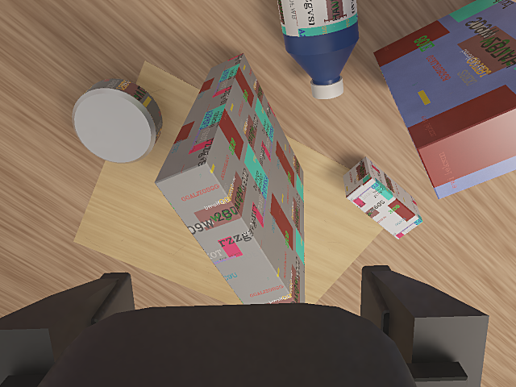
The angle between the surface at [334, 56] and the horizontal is 36°.
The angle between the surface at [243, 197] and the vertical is 0°.
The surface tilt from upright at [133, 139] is 90°.
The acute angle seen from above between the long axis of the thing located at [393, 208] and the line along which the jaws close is 42°.
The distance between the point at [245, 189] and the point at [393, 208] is 23 cm.
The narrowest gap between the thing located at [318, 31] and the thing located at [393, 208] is 10 cm.
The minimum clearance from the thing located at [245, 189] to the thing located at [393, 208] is 5 cm.
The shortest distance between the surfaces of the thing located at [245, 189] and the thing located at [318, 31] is 4 cm.
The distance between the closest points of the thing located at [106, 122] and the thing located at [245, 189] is 7 cm.
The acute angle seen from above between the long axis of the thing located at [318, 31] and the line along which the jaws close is 81°.
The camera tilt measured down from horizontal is 55°.
